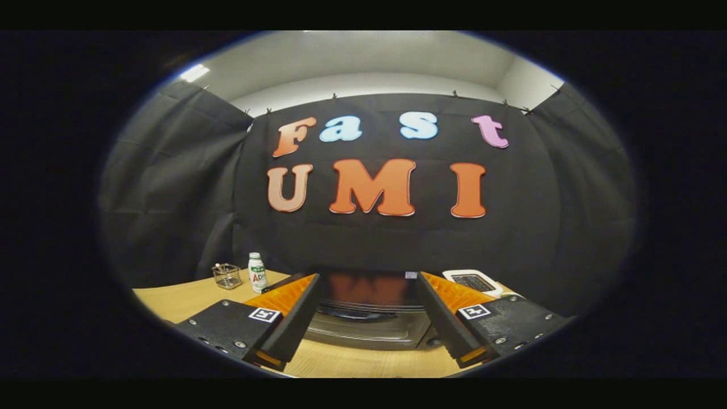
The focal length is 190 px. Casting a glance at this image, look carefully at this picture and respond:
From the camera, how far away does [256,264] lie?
469 mm

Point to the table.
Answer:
(187, 298)

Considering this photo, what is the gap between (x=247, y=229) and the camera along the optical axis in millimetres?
925

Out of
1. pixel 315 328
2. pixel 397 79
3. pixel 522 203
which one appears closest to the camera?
pixel 315 328

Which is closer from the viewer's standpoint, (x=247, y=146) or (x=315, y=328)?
(x=315, y=328)

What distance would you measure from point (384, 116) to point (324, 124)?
324mm

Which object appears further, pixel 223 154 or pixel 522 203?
pixel 223 154

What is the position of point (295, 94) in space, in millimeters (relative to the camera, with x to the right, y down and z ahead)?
(-841, -1558, 1606)

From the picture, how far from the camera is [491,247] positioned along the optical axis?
0.69 meters

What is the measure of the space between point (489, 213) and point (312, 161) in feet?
2.91

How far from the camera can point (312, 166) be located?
867 millimetres

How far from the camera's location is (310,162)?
2.857 feet

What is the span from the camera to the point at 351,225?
2.670 feet

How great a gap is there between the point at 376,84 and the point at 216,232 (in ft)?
6.56

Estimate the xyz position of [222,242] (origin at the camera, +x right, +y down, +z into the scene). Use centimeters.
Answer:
(-86.6, 20.9, 83.7)

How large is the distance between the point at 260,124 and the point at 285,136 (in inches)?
11.71

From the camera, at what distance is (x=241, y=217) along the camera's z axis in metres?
0.93

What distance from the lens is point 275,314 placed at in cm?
7.1
